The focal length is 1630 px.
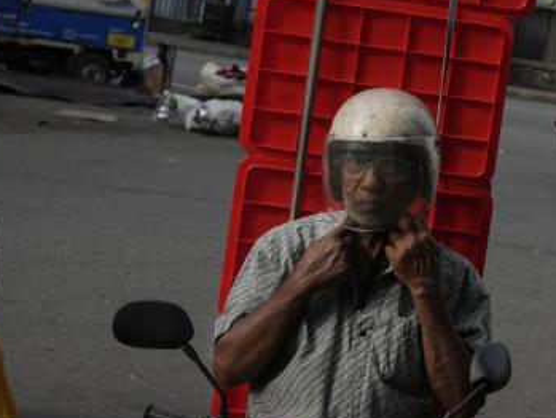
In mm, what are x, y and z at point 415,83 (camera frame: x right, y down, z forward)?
(375, -343, 4449)

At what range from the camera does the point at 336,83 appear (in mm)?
4442

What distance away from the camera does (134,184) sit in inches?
541

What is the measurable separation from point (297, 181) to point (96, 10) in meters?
19.8

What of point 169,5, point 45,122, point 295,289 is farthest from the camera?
point 169,5

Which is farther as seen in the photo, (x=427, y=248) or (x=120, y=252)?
(x=120, y=252)

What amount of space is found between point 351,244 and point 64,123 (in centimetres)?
1516

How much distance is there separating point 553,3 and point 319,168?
44.3m

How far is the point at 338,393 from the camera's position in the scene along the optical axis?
3182mm

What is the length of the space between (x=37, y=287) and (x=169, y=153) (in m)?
7.65

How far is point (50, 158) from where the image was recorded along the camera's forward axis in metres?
14.7

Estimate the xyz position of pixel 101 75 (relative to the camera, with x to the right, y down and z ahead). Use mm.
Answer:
(-2556, -1935, 23880)

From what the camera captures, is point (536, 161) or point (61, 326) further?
point (536, 161)

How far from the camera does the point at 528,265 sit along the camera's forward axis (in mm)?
11693

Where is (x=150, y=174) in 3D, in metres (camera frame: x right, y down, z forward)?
(-1.12, -0.31, 14.58)

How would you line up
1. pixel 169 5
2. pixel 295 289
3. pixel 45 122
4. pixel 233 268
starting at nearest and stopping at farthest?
pixel 295 289 < pixel 233 268 < pixel 45 122 < pixel 169 5

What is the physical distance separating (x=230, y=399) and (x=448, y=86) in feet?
3.38

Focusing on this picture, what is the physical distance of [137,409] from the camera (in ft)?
22.4

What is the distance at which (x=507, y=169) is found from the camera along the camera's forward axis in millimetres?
18807

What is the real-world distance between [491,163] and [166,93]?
51.9ft

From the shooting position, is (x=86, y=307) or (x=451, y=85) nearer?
(x=451, y=85)

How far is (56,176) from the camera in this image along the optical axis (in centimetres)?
1356

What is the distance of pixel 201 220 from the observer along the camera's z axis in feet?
39.6
